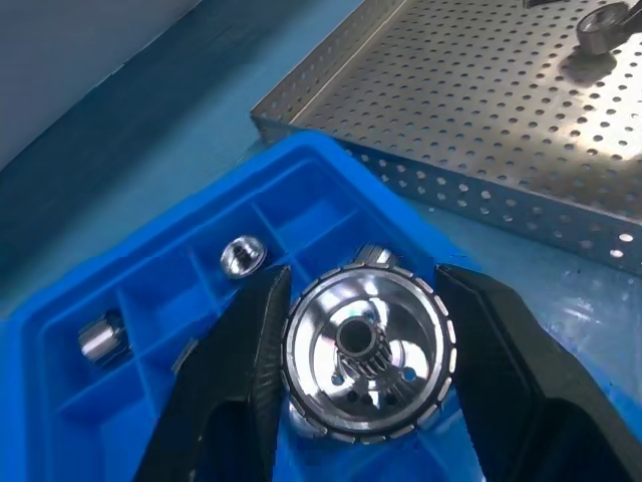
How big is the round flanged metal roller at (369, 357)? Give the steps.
Real span ~ 3.8 cm
Edge pixels: (369, 262), (369, 442)
Span in the image = 442 - 262 = 180 px
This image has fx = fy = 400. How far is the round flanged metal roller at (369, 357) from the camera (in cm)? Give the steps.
Distance = focal length * real span / span in the image = 400 * 3.8 / 180 = 8.4 cm
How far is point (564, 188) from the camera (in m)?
0.25
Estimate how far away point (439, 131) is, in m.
0.32
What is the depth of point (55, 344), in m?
0.23
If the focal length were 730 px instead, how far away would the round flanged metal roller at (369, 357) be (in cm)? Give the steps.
Distance = focal length * real span / span in the image = 730 * 3.8 / 180 = 15.4 cm
